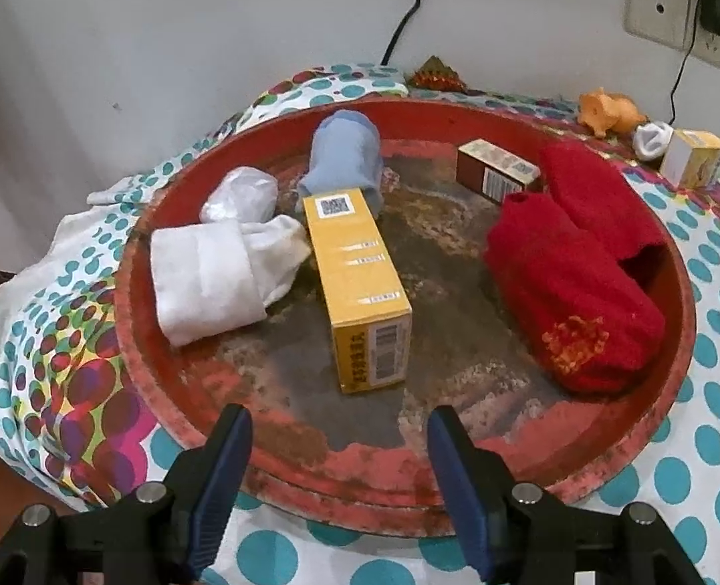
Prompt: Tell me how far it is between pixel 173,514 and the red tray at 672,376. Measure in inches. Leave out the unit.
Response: 7.3

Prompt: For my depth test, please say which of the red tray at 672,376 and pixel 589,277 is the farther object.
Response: pixel 589,277

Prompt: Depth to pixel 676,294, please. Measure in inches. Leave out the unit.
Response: 6.7

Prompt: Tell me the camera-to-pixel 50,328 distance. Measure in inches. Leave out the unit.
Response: 13.8

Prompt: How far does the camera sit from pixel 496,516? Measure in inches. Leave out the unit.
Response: 2.8

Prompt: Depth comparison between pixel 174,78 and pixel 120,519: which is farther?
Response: pixel 174,78

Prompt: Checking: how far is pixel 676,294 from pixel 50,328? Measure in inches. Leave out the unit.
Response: 21.0

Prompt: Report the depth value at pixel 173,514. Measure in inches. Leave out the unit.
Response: 2.7

